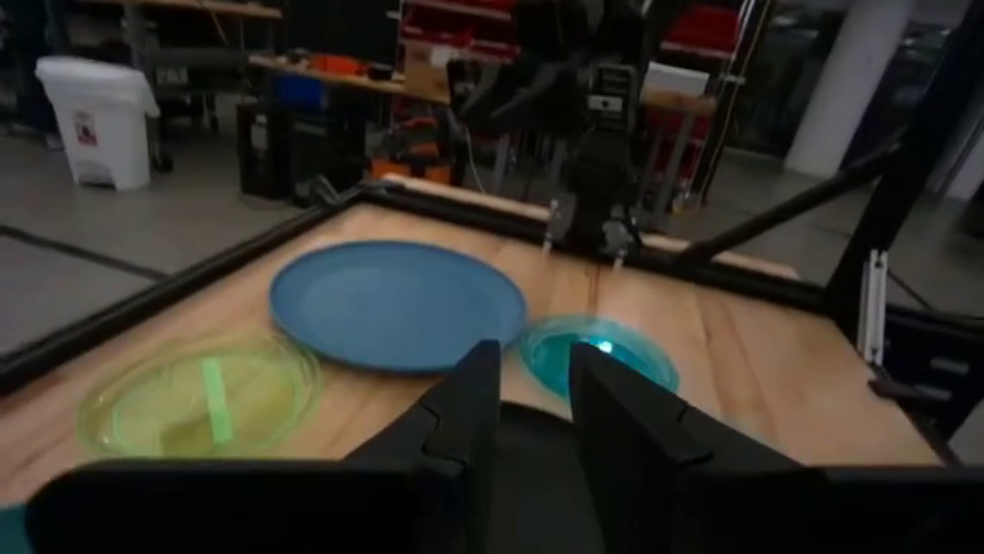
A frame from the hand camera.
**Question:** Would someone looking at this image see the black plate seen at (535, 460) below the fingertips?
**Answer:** yes

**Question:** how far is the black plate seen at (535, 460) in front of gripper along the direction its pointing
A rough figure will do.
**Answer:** 20 centimetres

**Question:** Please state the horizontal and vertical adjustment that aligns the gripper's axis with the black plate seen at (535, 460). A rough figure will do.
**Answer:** right: 2 centimetres / down: 19 centimetres

